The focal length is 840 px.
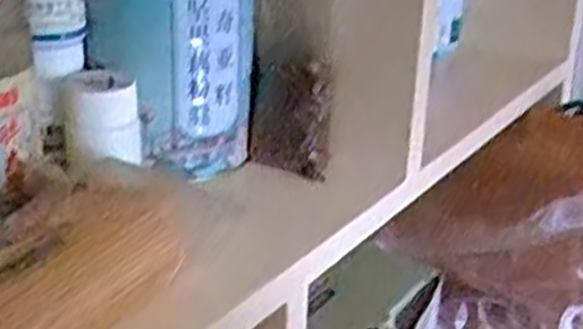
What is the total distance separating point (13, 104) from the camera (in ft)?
1.279

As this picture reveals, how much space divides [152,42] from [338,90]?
0.387 ft

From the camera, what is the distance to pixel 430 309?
0.576m

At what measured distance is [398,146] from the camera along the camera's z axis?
0.483 meters

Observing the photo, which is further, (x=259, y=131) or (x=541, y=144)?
(x=541, y=144)

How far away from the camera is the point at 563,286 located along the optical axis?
660 millimetres

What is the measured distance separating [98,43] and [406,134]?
179 millimetres

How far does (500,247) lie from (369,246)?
0.100m

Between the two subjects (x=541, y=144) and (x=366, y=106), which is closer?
(x=366, y=106)

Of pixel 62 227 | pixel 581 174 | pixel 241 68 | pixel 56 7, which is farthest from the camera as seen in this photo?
pixel 581 174

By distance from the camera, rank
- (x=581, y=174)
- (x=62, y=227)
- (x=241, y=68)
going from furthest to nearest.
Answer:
(x=581, y=174), (x=241, y=68), (x=62, y=227)

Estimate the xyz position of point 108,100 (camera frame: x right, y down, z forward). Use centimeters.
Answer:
(-9.3, -3.3, 42.4)

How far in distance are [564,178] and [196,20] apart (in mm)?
338

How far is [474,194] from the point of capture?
64.8 cm

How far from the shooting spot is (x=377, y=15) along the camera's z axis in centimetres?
45.8

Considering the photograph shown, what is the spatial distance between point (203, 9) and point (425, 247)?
1.013 ft

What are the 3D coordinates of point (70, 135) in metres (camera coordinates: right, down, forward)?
(-0.114, -0.015, 0.432)

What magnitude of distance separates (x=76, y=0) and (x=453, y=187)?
1.090 ft

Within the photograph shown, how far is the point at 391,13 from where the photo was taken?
45.1cm

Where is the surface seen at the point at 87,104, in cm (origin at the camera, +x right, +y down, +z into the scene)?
(-10.3, -3.0, 42.1)

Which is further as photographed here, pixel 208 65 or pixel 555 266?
pixel 555 266

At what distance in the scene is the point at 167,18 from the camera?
43.3 centimetres

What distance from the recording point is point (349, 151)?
0.507 metres
